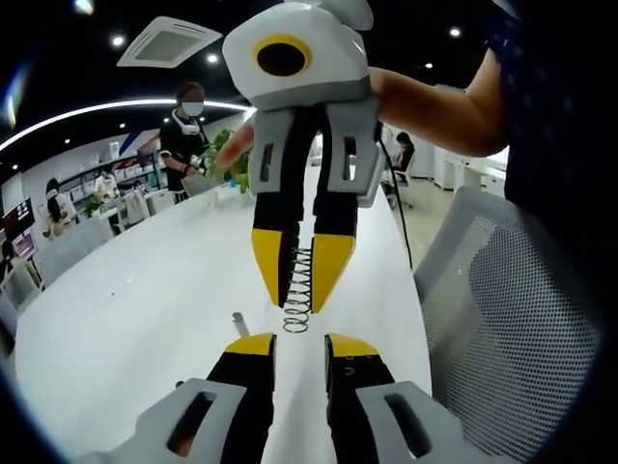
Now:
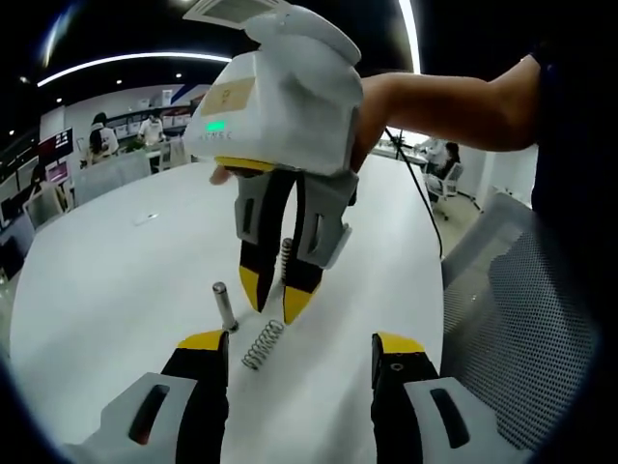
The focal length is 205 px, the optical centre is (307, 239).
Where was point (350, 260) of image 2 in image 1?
hidden
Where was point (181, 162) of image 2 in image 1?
[139, 218]
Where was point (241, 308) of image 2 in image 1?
hidden
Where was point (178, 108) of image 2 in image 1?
[127, 160]
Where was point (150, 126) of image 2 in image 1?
[103, 182]
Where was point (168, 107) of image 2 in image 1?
[117, 160]
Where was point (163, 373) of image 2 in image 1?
on the gripper
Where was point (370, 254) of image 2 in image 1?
[333, 292]
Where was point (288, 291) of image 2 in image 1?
moved
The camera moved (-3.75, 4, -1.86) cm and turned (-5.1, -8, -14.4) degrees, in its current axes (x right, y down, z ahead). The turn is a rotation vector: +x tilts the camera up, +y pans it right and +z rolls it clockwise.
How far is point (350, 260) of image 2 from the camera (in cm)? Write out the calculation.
Same point in image 1: hidden, so can't triangulate
Depth by eye ≈ 29.3 cm
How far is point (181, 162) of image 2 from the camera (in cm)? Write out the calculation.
Same point in image 1: (139, 218)
Lens distortion: too large to triangulate
Depth by eye ≈ 213.3 cm
